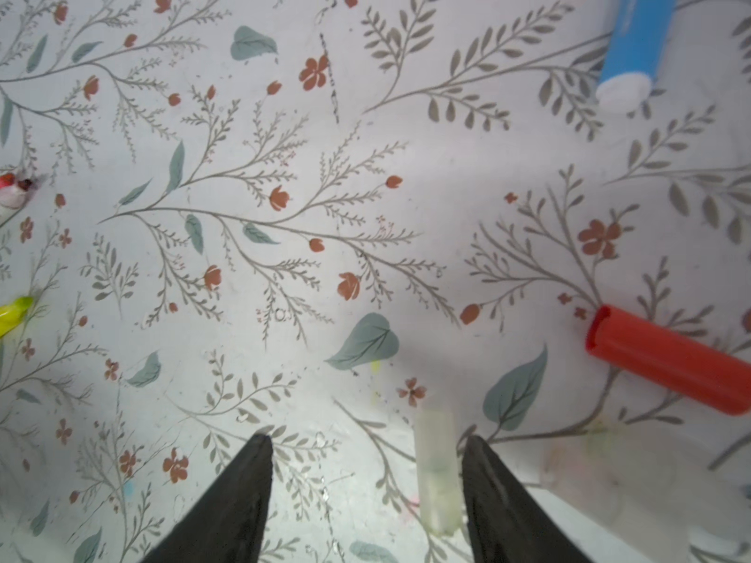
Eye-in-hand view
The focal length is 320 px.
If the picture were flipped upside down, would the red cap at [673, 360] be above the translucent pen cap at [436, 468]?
no
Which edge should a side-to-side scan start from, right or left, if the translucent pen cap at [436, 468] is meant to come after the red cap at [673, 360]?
right
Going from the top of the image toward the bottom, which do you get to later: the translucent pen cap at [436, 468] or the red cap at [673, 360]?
the translucent pen cap
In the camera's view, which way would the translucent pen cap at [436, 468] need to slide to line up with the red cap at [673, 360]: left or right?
right
